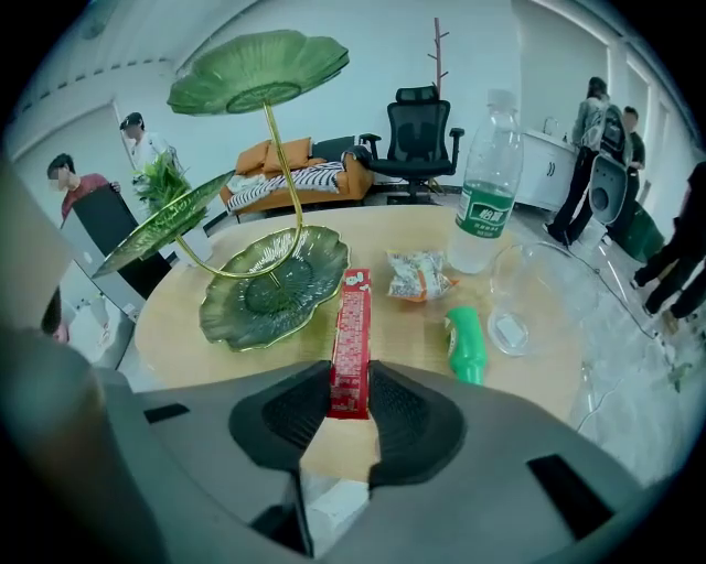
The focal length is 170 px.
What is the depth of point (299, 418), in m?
0.071
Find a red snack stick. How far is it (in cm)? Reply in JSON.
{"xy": [351, 331], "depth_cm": 11.9}
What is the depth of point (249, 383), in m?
0.063
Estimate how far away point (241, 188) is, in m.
1.640
